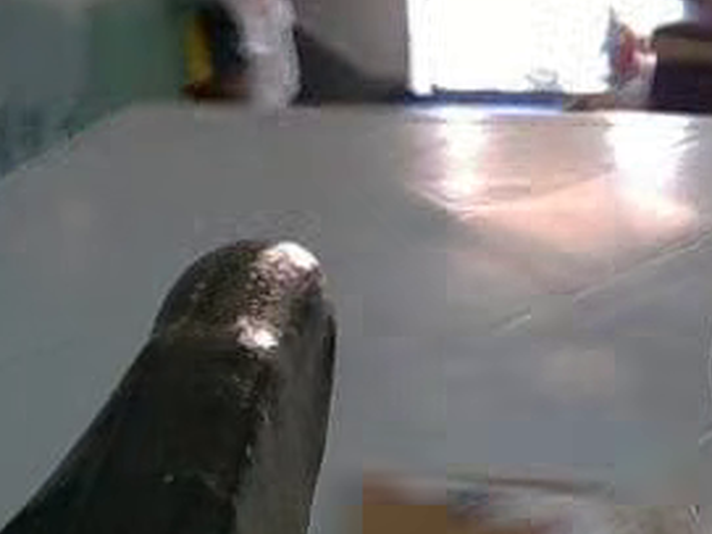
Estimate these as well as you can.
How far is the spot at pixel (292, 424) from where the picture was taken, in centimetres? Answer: 8.1 centimeters
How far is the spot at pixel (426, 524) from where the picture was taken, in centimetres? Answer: 31.9 centimeters
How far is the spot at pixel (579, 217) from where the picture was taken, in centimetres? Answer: 57.6 centimeters
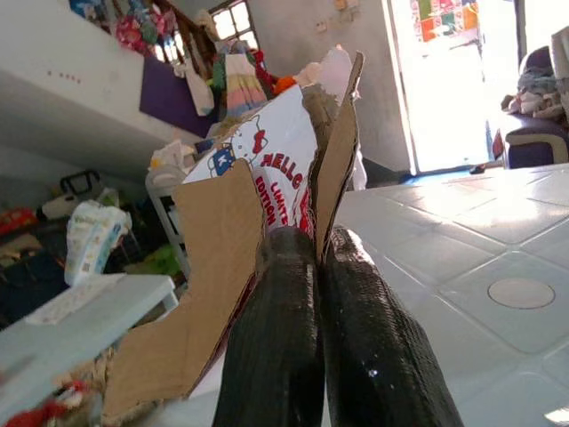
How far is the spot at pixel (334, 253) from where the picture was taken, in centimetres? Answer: 8.1 centimeters
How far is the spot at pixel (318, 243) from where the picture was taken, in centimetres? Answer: 8.9 centimeters
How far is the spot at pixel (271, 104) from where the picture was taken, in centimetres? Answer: 16.5 centimeters
